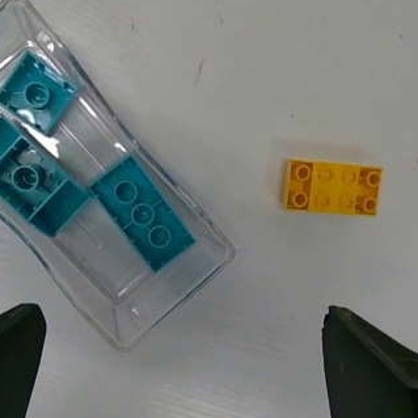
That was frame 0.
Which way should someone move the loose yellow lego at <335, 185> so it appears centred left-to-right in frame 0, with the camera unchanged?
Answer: Left
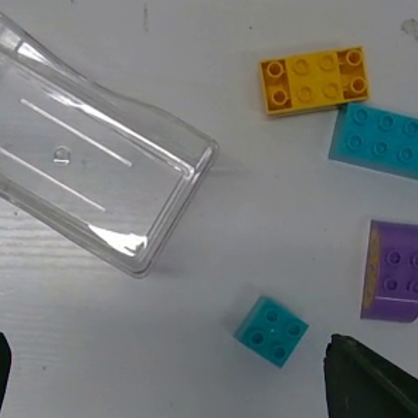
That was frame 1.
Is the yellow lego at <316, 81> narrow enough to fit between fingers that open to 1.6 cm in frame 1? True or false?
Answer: False
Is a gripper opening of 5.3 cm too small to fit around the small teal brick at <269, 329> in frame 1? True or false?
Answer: False
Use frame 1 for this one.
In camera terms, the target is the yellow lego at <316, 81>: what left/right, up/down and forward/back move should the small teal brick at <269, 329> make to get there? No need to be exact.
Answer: 3 cm right / 15 cm up / 0 cm back
